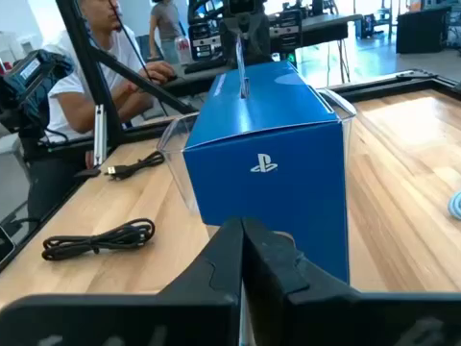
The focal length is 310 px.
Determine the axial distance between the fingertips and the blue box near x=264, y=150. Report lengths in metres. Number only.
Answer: 0.023
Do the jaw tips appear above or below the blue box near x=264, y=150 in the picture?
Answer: below
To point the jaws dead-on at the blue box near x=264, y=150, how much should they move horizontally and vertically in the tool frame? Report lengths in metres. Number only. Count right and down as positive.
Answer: [0.009, -0.022]
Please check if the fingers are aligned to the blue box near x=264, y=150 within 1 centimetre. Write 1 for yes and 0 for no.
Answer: 0
